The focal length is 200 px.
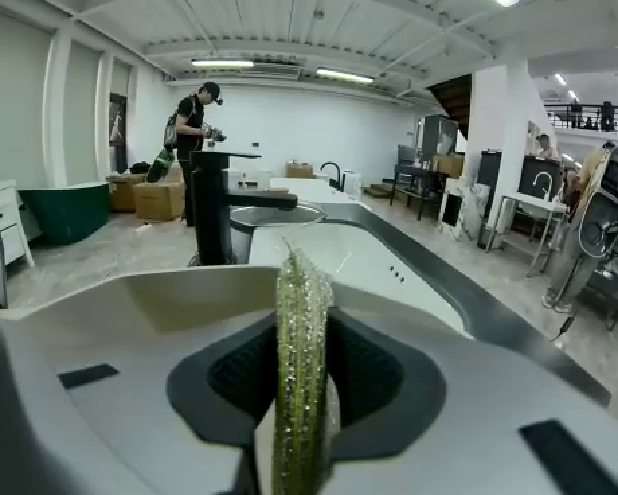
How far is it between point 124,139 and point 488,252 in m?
6.251

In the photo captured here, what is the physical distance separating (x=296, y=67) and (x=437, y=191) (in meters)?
3.691

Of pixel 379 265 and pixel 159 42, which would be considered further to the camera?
pixel 159 42

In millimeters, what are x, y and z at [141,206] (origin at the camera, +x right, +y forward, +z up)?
(-2237, 2227, 464)

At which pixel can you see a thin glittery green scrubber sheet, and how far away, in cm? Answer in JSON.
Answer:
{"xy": [304, 300], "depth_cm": 8.2}

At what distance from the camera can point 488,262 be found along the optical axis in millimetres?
1918

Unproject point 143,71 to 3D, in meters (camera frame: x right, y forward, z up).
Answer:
(-3.249, 2.325, 3.193)

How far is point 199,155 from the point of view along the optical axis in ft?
0.787

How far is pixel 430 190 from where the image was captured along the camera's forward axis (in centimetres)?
332.3

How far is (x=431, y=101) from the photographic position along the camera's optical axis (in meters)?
3.718

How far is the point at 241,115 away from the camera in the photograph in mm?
3878

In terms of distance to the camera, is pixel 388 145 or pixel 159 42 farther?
pixel 388 145

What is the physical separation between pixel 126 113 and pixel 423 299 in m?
4.980

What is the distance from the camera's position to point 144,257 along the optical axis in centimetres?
159.8

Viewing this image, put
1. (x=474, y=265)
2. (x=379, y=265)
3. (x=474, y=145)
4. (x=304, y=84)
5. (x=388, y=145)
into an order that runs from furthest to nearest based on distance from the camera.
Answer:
(x=388, y=145), (x=304, y=84), (x=474, y=145), (x=474, y=265), (x=379, y=265)

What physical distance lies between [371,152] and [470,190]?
121.05 inches

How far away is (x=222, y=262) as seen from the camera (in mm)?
314

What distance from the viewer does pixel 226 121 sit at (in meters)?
3.902
